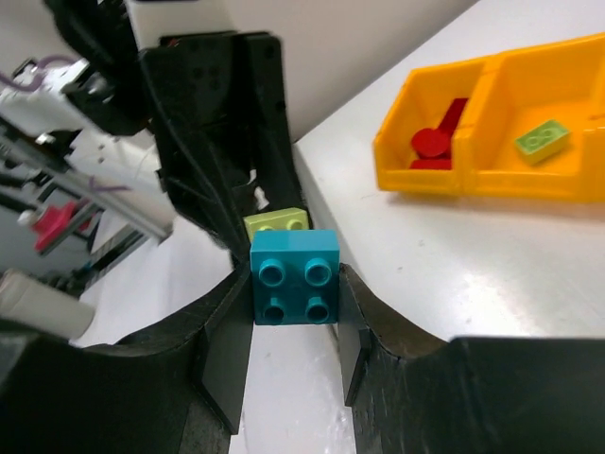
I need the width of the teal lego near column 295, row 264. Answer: 30 millimetres
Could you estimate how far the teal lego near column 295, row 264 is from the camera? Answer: 130 millimetres
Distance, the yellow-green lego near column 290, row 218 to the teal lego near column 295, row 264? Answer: 76 millimetres
